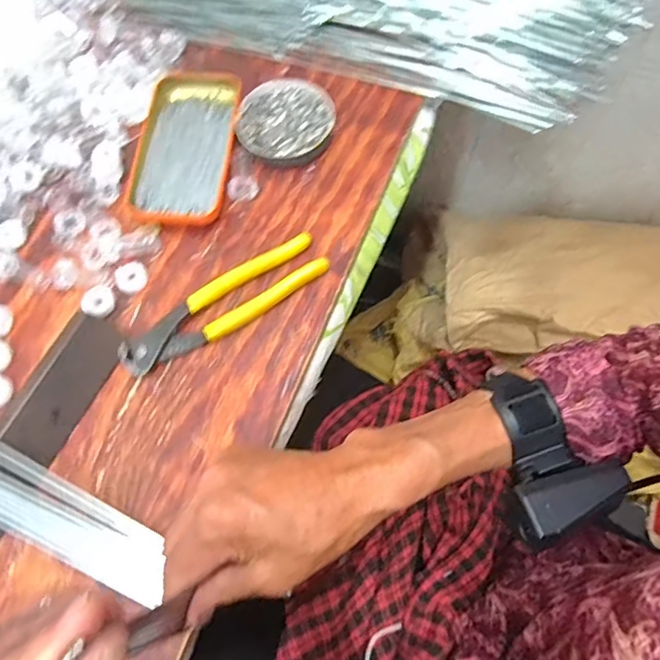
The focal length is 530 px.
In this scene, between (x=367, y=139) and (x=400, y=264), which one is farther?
(x=400, y=264)

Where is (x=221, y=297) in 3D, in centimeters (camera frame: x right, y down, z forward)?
(-8.4, -2.5, 40.8)

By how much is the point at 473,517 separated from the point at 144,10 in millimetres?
574

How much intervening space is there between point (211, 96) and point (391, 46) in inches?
6.75

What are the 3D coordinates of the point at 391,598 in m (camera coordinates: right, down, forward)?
(0.052, 0.227, 0.446)

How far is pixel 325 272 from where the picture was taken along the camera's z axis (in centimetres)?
41.1

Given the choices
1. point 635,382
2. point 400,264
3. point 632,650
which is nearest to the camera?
point 632,650

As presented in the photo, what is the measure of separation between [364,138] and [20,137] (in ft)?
0.983

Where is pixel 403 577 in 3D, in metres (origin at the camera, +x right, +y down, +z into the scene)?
(0.063, 0.211, 0.451)

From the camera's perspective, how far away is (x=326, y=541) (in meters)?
0.279

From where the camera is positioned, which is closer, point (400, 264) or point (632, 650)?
point (632, 650)

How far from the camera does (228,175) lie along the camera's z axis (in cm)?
43.8

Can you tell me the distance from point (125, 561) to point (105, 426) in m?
0.095

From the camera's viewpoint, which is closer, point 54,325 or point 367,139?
point 54,325

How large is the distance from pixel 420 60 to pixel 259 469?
0.391 metres

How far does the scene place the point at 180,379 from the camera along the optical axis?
391mm

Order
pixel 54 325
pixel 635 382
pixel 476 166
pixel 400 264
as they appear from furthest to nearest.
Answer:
pixel 400 264 → pixel 476 166 → pixel 54 325 → pixel 635 382

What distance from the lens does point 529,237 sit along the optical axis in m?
0.880

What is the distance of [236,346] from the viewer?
0.403 meters

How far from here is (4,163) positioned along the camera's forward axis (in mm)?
442

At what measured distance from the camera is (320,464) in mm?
300

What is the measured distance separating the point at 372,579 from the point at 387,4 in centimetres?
51.0

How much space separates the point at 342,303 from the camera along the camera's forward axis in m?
0.430
